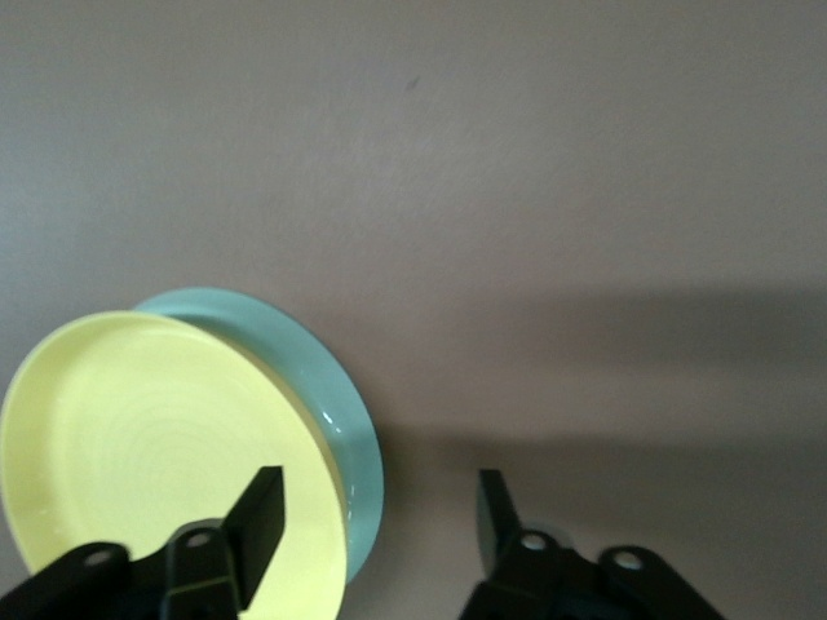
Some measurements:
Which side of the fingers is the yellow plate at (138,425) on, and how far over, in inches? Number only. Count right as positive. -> -5.1
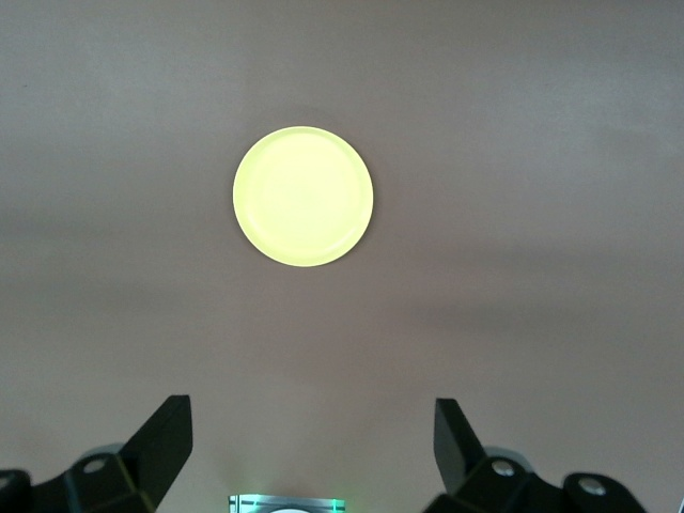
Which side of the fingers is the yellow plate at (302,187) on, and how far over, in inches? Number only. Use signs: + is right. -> -1.6
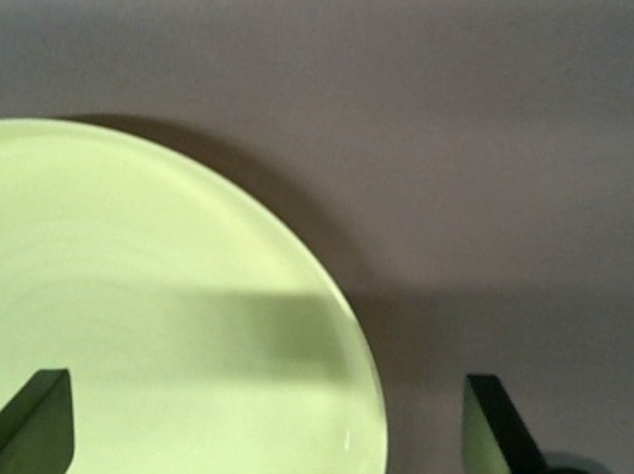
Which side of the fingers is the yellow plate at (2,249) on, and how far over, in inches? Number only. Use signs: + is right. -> -3.3
